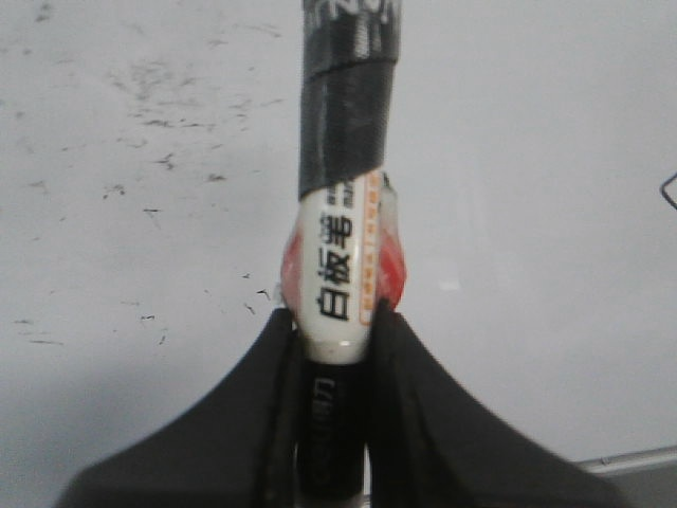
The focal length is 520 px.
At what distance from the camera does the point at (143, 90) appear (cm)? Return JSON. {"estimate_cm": 19.8}
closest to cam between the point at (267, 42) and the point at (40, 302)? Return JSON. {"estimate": "point at (267, 42)"}
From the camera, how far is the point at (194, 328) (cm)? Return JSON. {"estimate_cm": 25.0}
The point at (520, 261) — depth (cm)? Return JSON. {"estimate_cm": 26.6}
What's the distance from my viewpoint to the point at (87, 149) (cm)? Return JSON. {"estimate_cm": 20.5}
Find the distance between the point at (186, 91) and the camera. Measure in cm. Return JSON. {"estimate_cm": 20.1}
